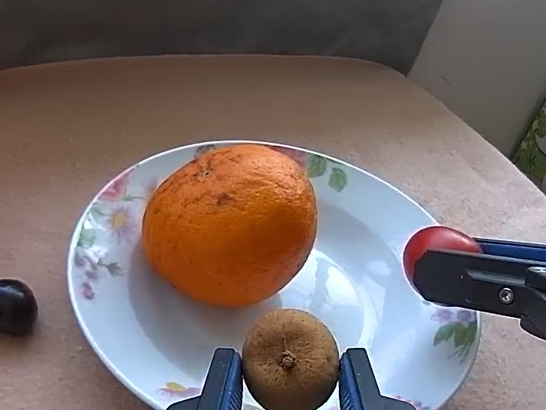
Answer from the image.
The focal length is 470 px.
Would the large orange at column 229, row 227 lead if the small brown fruit at column 289, row 352 and the large orange at column 229, row 227 got reeled in toward the camera together?
(A) no (B) yes
A
Would a sleeve tailored to the small brown fruit at column 289, row 352 be too loose on the large orange at column 229, row 227?
(A) no (B) yes
A
If the camera's view of one object were obstructed by the other after lining them up, which would be getting obstructed, the large orange at column 229, row 227 or the small brown fruit at column 289, row 352?
(A) the small brown fruit (B) the large orange
B
Which would leave less of the scene visible when the robot holds it up to its camera, the small brown fruit at column 289, row 352 or the large orange at column 229, row 227?
(A) the large orange (B) the small brown fruit
A
